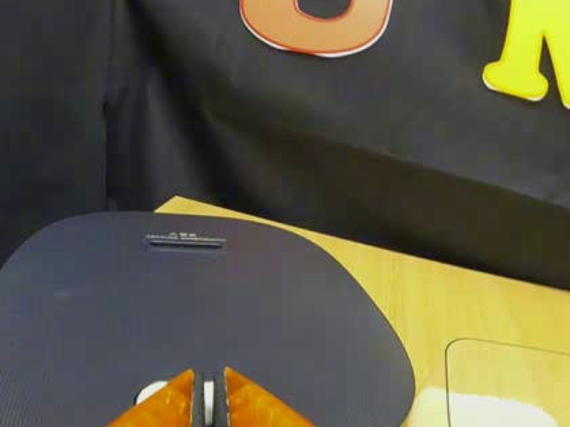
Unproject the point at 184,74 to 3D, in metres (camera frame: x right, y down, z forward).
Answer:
(-0.164, -0.267, 0.678)

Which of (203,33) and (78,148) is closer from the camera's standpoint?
(203,33)

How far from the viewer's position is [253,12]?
62.3cm

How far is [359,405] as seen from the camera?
0.498 feet

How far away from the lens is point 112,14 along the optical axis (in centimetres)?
68.3

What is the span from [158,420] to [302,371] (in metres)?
0.07

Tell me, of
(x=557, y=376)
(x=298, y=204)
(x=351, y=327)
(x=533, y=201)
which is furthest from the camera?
(x=298, y=204)

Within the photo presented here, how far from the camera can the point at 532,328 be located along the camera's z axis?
21.12 inches

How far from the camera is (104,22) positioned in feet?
2.24

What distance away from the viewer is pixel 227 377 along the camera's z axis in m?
0.14

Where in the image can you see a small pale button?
(150,390)

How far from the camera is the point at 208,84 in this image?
2.187ft

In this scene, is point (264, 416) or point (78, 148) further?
point (78, 148)

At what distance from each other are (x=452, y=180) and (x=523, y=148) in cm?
12.5

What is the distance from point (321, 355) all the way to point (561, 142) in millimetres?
577

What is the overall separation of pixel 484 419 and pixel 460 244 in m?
0.36

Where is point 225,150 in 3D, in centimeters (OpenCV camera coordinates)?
(-9.8, -11.9, 70.4)

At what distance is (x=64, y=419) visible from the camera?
117 millimetres
